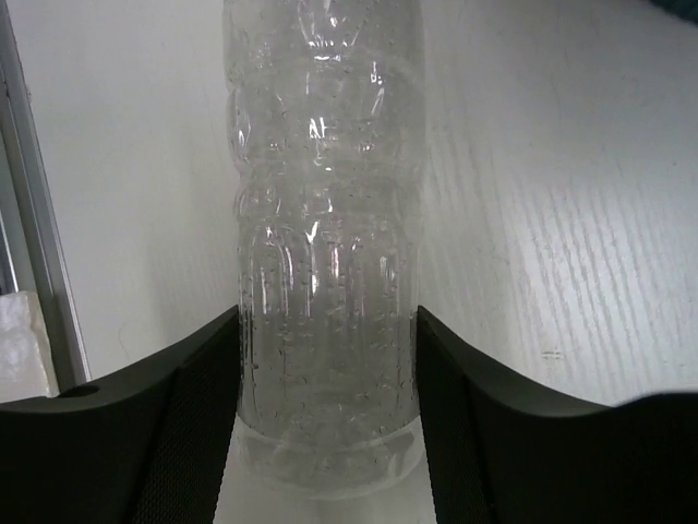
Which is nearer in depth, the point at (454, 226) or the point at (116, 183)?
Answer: the point at (454, 226)
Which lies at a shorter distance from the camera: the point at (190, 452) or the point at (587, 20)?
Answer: the point at (190, 452)
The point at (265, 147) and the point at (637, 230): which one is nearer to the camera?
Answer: the point at (265, 147)
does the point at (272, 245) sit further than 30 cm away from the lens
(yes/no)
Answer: no
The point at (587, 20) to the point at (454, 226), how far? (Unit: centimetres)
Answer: 8.5 cm
